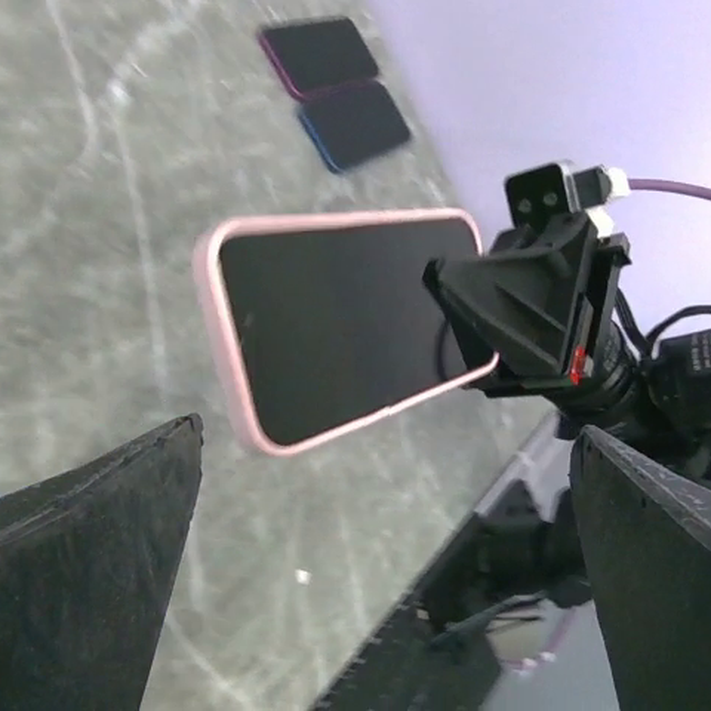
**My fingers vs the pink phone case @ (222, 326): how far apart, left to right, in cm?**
5.0 centimetres to the left.

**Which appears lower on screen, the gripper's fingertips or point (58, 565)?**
Point (58, 565).

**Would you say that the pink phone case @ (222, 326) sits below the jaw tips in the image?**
Nope.

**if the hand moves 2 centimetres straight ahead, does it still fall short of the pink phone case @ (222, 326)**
Yep.

